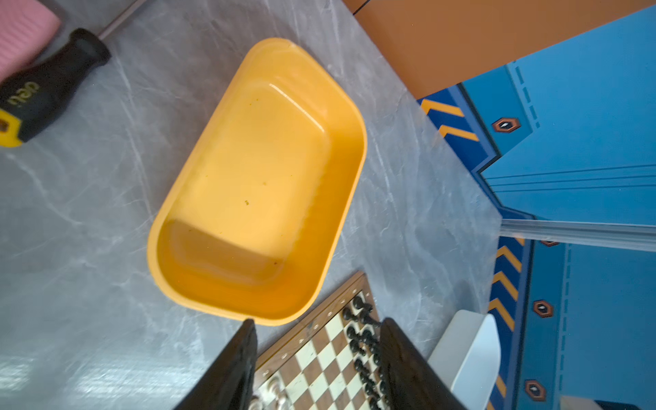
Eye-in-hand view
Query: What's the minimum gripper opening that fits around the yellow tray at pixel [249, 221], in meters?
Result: 0.163 meters
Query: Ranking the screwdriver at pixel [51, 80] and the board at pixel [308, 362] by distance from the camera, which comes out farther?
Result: the board
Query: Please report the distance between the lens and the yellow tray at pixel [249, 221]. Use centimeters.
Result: 26.6 centimeters
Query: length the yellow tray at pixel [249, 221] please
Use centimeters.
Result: 24.6 centimeters
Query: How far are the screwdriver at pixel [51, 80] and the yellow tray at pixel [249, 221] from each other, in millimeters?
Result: 182 millimeters
